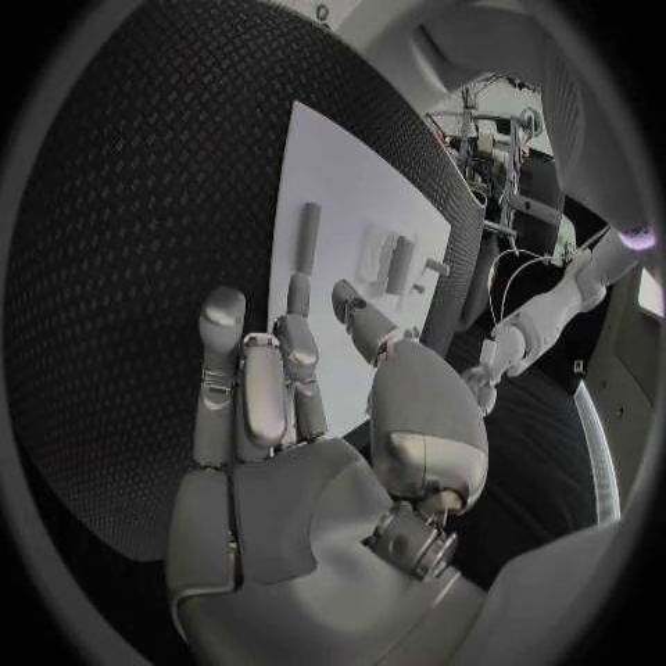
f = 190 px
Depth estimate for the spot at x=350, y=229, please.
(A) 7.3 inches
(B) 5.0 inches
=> A
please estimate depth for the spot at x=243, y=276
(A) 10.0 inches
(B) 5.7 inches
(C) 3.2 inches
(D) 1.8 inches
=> B
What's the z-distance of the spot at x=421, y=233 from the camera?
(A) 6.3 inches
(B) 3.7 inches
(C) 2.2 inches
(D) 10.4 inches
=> D
